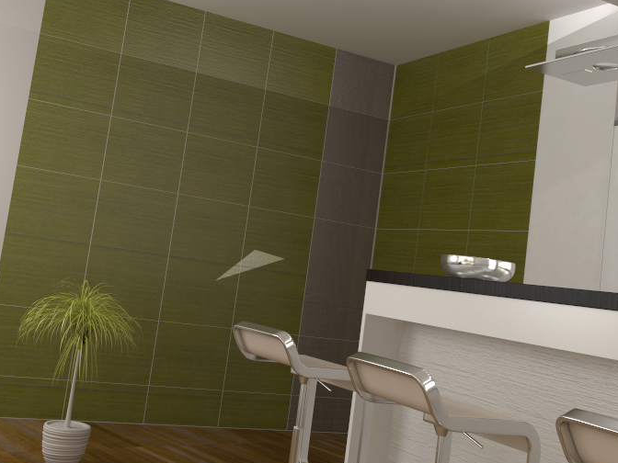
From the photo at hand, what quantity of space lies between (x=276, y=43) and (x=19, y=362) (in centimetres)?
271

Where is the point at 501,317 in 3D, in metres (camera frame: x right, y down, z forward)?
(0.67, 0.30, 2.89)

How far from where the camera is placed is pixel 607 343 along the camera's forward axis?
2487 mm

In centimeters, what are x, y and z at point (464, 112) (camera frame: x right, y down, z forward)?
(103, -79, 538)

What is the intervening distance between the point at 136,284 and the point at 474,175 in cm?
227

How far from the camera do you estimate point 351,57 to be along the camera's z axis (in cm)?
598

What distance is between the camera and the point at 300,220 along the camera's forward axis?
5.79 meters

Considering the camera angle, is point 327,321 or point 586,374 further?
point 327,321

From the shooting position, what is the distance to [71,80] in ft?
16.4

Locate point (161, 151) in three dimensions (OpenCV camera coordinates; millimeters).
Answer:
(-967, -527, 5289)

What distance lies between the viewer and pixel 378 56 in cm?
599

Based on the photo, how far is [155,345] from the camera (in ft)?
17.4

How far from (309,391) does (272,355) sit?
0.42m

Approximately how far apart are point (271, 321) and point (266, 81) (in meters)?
1.67

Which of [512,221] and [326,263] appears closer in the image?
[512,221]

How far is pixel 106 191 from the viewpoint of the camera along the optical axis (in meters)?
5.12

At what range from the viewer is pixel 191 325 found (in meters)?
5.41

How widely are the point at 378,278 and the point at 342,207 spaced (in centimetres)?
241

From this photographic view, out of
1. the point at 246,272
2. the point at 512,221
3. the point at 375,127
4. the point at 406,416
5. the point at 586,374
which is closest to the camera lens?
the point at 586,374

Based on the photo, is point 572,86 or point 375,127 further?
point 375,127

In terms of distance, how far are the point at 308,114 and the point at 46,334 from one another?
2.33 m

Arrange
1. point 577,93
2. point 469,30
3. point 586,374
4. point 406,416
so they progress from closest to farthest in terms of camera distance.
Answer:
1. point 586,374
2. point 406,416
3. point 577,93
4. point 469,30

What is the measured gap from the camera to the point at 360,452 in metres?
3.10
